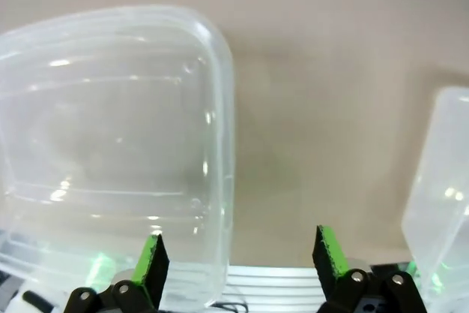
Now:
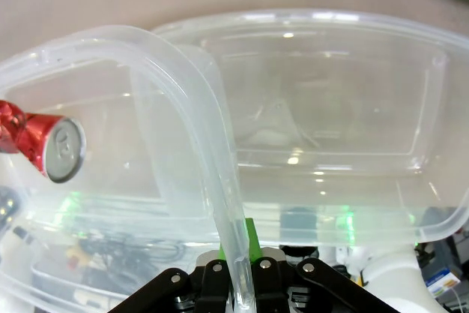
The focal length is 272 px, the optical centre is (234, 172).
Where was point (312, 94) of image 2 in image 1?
out of view
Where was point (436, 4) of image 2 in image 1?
out of view
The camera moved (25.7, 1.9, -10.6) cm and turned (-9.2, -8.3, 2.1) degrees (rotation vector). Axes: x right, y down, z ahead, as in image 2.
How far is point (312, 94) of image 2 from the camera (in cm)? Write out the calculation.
In image 1: out of view, so can't triangulate
Estimated depth ≈ 27.2 cm
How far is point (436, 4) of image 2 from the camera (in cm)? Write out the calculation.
In image 1: out of view, so can't triangulate
Estimated depth ≈ 18.4 cm
